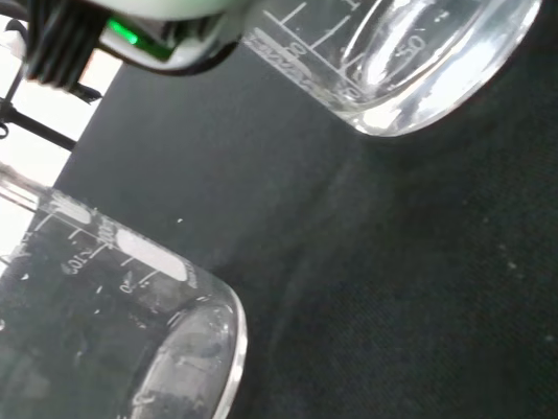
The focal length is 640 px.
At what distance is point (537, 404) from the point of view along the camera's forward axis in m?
0.094

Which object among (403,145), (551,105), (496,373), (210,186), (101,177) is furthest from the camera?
(101,177)

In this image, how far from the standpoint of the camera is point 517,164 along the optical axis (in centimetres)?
12.3

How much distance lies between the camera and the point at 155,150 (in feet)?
1.151

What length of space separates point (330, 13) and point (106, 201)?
27.1 cm

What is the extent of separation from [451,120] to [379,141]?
0.078 feet

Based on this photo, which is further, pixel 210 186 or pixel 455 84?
pixel 210 186

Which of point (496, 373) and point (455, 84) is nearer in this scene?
point (496, 373)

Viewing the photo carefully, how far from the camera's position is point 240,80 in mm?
293

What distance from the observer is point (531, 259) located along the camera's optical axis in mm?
108

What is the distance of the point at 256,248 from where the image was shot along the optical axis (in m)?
0.191

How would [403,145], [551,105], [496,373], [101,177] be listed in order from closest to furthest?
[496,373]
[551,105]
[403,145]
[101,177]

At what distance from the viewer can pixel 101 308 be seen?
0.148 m

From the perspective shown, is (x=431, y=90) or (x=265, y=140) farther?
(x=265, y=140)

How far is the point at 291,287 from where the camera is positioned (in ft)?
0.535

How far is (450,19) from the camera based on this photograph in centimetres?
13.5

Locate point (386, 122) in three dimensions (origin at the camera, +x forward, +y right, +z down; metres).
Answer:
(0.155, 0.026, -0.021)

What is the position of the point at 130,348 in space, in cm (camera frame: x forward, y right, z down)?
(15.4, -3.6, 3.4)

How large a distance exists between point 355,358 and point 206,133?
0.183 metres

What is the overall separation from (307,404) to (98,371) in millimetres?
50

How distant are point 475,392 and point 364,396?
0.025 meters

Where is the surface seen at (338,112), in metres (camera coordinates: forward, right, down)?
(0.163, 0.015, -0.025)
